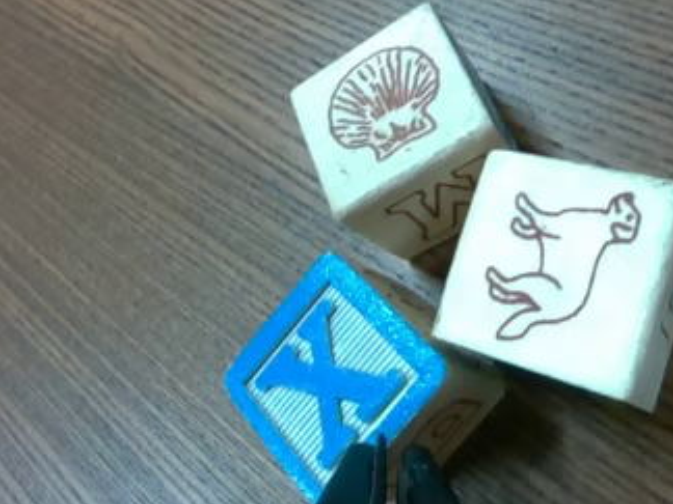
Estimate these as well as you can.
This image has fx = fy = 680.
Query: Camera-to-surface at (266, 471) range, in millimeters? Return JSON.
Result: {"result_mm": 141}
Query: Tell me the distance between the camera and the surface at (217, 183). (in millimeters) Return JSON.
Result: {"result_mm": 168}
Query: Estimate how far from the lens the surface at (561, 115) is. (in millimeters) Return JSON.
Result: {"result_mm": 128}
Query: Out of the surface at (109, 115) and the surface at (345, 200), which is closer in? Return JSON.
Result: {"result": "surface at (345, 200)"}
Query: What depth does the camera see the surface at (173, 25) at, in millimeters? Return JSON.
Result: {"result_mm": 193}
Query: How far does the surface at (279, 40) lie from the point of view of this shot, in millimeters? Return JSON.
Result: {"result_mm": 170}
